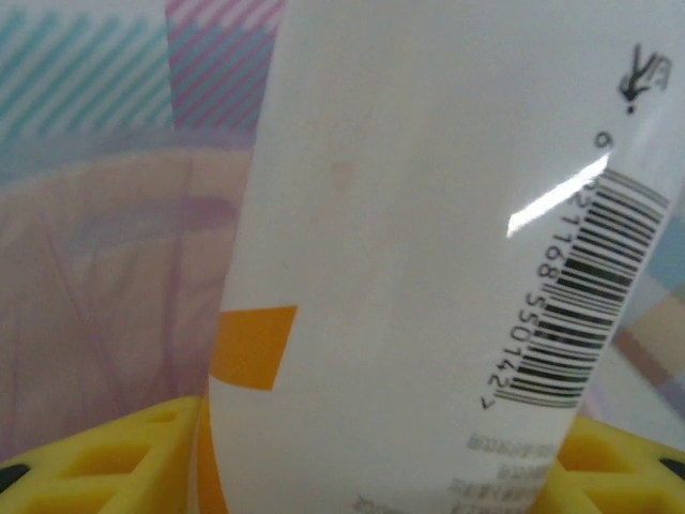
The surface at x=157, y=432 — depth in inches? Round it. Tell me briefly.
Around 3 inches.
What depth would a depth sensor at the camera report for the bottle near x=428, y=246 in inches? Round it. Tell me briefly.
Somewhere near 2 inches.
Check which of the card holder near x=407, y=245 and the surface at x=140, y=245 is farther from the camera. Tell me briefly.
I can't find the card holder in this picture.
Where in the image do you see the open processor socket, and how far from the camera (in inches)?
No open processor socket in view, so I can't say.
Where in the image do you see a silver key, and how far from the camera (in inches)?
I can't tell, because I don't see any silver key.
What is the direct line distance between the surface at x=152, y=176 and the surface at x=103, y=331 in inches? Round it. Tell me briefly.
Close to 4 inches.
